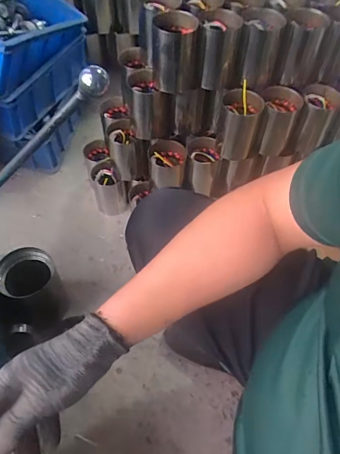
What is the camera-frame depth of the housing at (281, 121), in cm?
89.5
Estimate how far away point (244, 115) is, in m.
0.830
